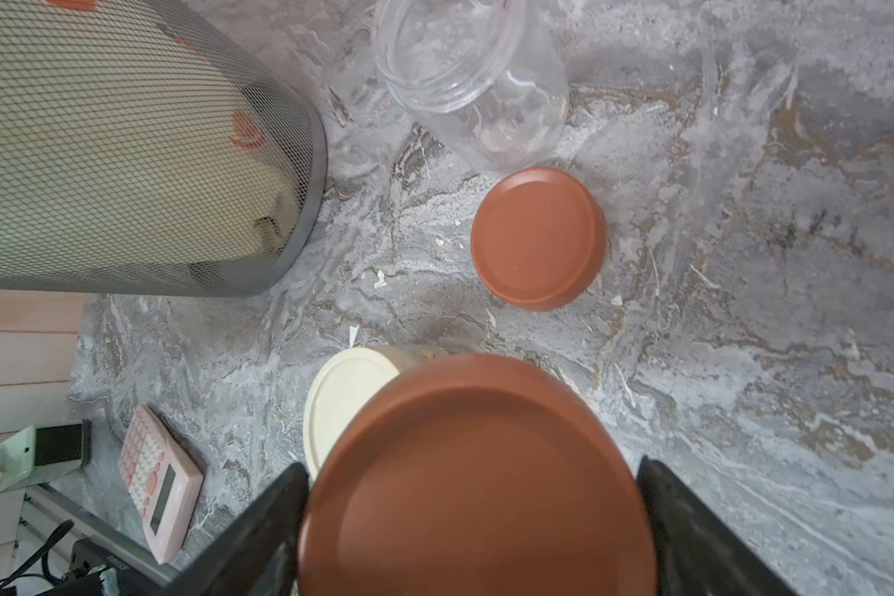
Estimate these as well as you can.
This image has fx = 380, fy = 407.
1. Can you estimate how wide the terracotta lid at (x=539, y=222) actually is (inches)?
Around 3.2 inches across.
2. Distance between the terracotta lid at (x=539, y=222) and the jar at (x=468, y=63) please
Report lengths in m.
Close to 0.093 meters.
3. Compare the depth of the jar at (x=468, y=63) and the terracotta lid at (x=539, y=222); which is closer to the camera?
The jar is closer.
